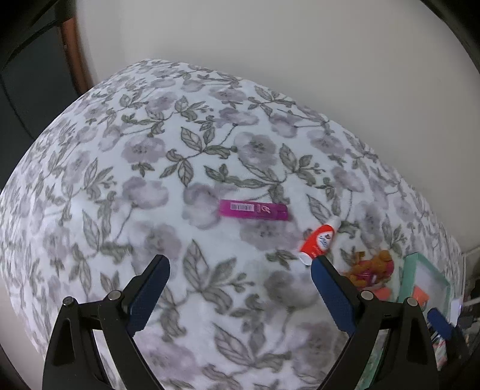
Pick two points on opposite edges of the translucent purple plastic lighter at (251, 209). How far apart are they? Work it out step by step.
Real size ≈ 8.1 cm
Edges: (219, 207), (287, 212)
Size in the image = √((287 - 219)² + (212 - 207)²) = 68 px
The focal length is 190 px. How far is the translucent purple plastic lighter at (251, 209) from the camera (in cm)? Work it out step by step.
Distance from the camera = focal length · real size / size in the image = 190 · 8.1 / 68 = 22.6 cm
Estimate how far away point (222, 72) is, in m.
0.373
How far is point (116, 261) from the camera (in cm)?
17.2
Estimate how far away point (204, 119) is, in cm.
28.0
